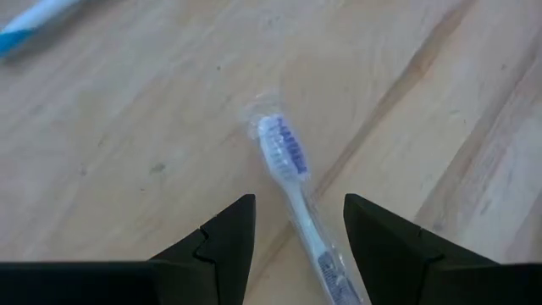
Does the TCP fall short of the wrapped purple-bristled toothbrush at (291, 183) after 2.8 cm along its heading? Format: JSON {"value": false}
